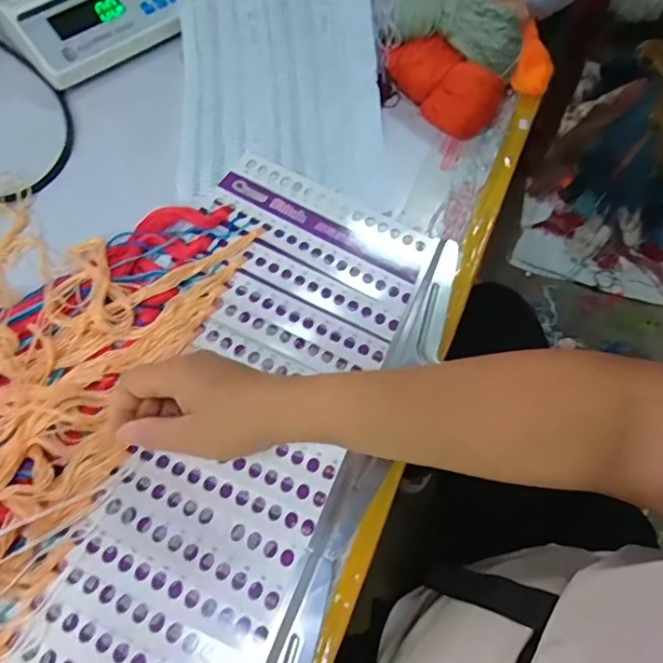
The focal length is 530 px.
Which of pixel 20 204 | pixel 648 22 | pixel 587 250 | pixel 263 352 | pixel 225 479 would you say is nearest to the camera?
pixel 225 479

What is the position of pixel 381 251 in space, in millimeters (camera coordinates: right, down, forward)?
(47, -75, 493)

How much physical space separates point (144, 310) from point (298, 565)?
0.241 meters

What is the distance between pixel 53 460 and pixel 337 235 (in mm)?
302

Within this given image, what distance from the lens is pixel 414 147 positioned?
55.4cm

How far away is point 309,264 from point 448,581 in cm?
28.5

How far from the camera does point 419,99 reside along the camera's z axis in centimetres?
56.1

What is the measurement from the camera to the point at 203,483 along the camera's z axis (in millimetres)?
400

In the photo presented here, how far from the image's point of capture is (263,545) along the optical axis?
0.386 metres

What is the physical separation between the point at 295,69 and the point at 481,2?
198 millimetres

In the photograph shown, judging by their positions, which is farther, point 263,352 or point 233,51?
point 233,51

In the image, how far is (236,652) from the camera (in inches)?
14.13

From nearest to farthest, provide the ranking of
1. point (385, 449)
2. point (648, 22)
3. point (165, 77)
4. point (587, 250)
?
point (385, 449) < point (165, 77) < point (587, 250) < point (648, 22)

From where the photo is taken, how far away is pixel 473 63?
0.516 m

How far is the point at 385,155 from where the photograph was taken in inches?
20.76

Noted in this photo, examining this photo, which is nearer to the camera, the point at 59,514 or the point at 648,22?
the point at 59,514

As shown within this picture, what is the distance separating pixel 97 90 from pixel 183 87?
0.093 m

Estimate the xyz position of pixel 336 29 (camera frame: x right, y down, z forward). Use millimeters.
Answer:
(5, -320, 557)

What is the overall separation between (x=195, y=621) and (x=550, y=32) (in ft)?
2.187

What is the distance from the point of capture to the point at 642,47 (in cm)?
122.7

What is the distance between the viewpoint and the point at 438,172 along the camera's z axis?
53.8cm

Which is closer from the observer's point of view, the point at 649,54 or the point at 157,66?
the point at 157,66

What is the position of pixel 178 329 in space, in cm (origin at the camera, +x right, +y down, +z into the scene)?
(-12.9, -0.2, 44.5)
